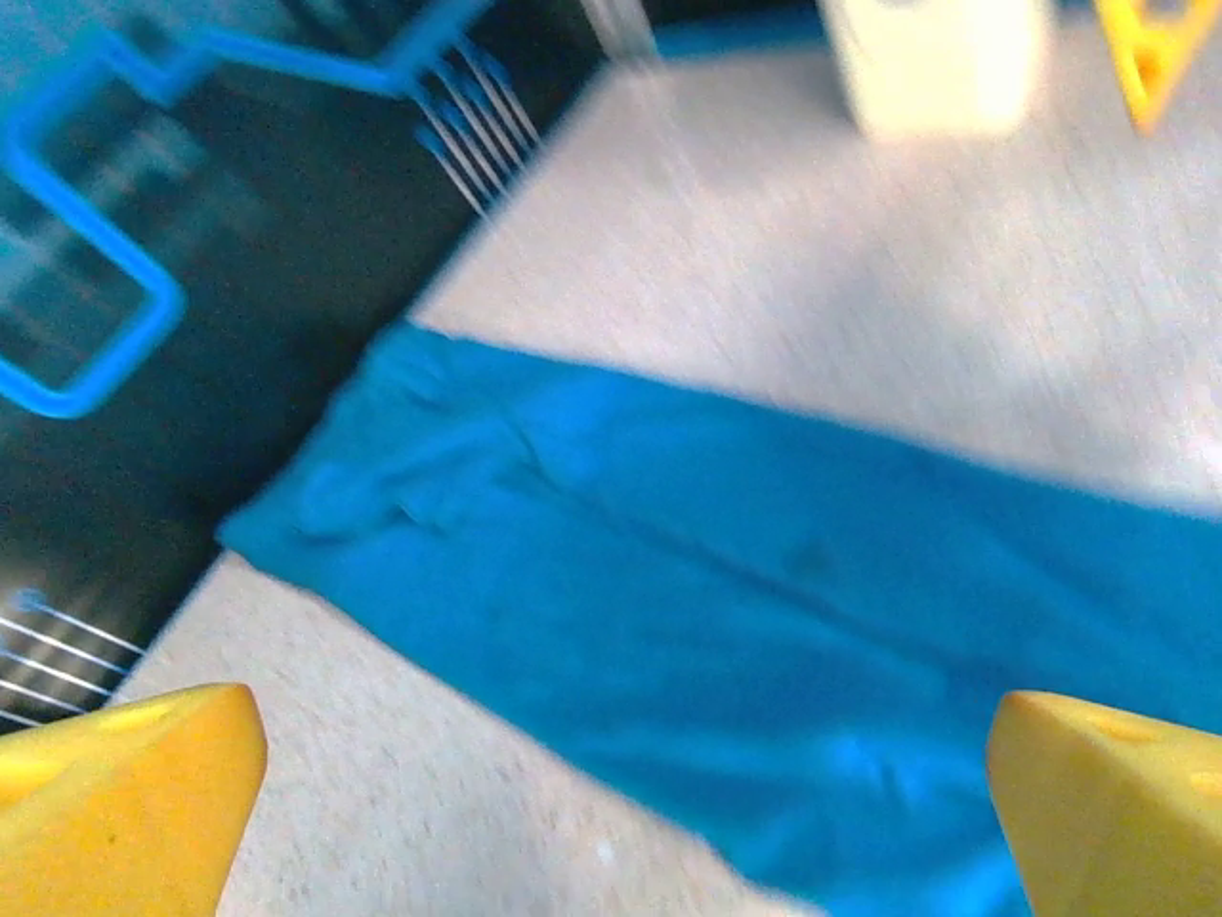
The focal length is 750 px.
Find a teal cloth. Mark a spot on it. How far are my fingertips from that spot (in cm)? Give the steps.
Where the fingertips would meet: pixel (621, 730), depth ≈ 9.3 cm
Teal cloth: pixel (760, 616), depth ≈ 36.6 cm
Ahead = object depth − fingertip depth = 36.6 − 9.3 = 27.3 cm
Right of the fingertips ≈ 7.3 cm
Down from the fingertips ≈ 4.4 cm
Distance = √(ahead² + right² + down²) = √(27.3² + 7.3² + 4.4²) = 28.6 cm
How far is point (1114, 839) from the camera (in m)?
0.071
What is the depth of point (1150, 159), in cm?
42.7
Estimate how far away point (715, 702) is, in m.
0.351
